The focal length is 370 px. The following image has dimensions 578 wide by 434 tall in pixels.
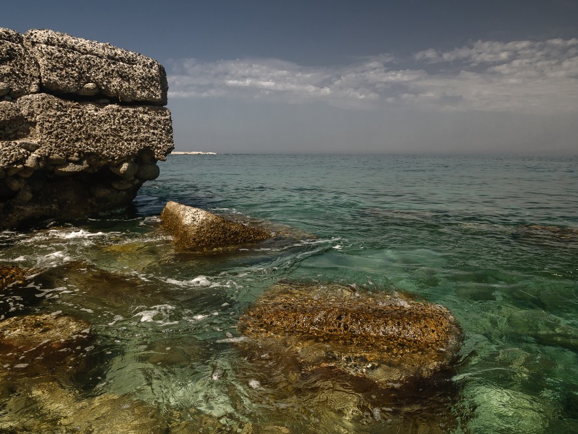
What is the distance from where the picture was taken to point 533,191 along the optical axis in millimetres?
17860

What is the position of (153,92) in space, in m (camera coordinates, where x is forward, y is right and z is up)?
(10.02, -3.70, 3.39)

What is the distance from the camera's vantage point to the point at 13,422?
9.47ft

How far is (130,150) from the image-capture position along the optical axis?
953 cm

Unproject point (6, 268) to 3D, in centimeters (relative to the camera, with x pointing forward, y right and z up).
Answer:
(576, -439, -80)

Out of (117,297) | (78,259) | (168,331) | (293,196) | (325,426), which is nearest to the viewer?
(325,426)

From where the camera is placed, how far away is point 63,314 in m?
4.75

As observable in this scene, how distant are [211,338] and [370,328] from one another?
1853mm

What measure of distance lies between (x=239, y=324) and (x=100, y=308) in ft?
6.44

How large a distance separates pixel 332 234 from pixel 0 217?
7769 mm

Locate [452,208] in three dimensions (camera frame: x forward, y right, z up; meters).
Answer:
(13.17, 5.93, 0.32)

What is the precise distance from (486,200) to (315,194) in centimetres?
722

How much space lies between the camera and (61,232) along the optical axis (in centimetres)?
862

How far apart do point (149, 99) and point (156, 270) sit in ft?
18.6

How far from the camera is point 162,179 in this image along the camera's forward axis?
941 inches

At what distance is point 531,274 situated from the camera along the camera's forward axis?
6452mm

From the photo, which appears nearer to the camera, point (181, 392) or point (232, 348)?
point (181, 392)

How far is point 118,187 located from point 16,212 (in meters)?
2.43

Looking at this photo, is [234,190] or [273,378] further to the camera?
[234,190]

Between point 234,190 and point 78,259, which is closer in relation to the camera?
point 78,259

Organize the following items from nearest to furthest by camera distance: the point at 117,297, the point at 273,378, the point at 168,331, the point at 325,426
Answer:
the point at 325,426
the point at 273,378
the point at 168,331
the point at 117,297

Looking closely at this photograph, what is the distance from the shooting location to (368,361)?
3.69 meters

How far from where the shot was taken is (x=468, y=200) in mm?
15103
